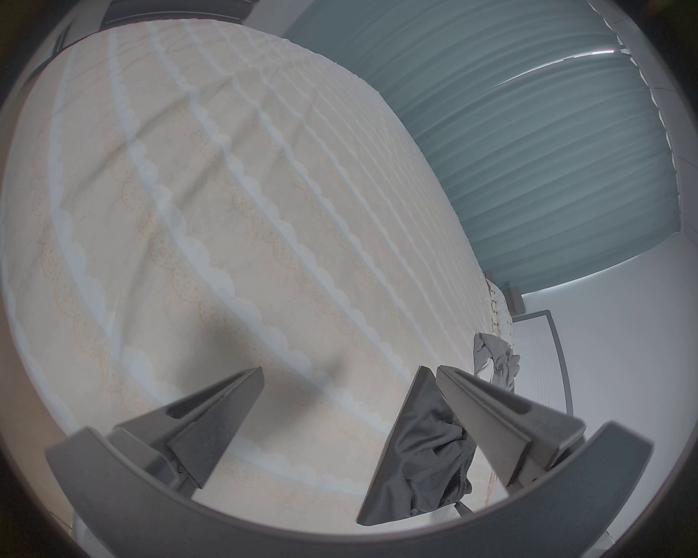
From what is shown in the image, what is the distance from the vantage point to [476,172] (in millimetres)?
1078

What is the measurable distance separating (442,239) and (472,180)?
3.336 ft

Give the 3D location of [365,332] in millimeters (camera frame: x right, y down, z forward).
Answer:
(19, 59, 203)

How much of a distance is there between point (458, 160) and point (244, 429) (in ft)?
5.35

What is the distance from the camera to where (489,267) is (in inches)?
56.33

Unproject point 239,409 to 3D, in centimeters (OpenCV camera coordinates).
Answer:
(-4.8, 5.8, 6.7)

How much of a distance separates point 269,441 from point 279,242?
0.16 metres

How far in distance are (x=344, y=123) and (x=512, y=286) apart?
192.4 centimetres

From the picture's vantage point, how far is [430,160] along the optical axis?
1184 millimetres

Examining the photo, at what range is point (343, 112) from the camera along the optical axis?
345 millimetres

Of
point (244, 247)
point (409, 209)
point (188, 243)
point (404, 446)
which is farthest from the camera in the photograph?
point (409, 209)

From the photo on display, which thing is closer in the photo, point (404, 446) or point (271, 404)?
point (271, 404)

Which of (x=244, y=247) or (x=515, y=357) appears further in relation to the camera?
(x=515, y=357)

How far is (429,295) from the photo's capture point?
0.35m

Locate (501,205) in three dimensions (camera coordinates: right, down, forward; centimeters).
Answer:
(115.2, -55.5, 110.6)

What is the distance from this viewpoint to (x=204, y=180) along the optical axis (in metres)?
0.12

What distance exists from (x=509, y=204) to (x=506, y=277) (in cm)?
67.1

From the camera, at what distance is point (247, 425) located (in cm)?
9.8

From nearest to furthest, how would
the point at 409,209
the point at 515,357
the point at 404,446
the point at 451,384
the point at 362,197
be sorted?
the point at 451,384
the point at 404,446
the point at 362,197
the point at 409,209
the point at 515,357

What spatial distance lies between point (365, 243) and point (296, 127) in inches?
7.64

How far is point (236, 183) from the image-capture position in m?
0.14

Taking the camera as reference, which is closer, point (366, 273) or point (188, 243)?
point (188, 243)

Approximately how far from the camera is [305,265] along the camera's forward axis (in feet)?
0.57
